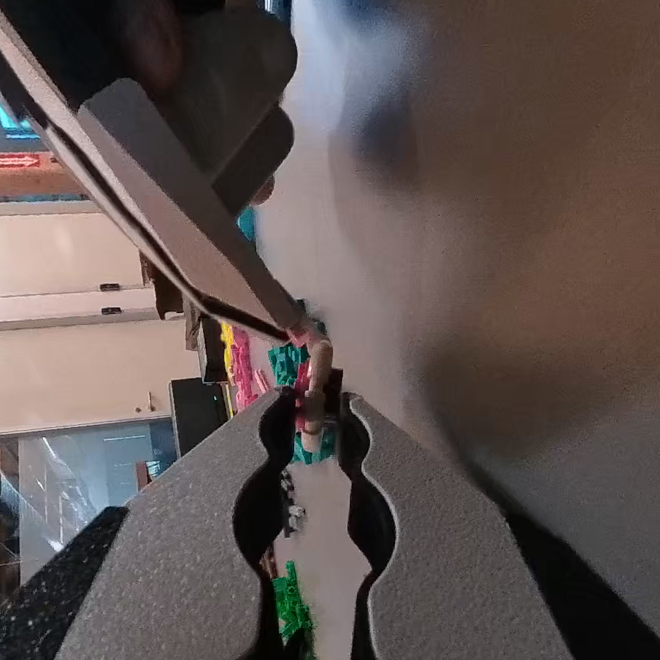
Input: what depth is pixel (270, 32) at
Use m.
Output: 0.166
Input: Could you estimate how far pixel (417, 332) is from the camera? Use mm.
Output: 140
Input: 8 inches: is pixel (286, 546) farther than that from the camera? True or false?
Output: True
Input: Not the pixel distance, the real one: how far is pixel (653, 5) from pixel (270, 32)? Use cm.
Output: 11.0
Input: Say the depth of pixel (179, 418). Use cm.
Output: 63.8
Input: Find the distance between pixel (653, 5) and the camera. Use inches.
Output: 3.0
